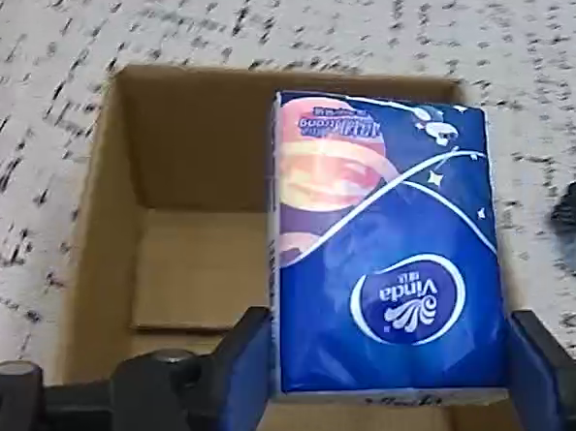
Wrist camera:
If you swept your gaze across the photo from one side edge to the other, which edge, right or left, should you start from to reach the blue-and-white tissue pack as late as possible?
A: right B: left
B: left
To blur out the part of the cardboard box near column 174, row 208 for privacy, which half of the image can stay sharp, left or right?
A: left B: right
B: right
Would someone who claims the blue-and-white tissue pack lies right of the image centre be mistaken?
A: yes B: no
B: no
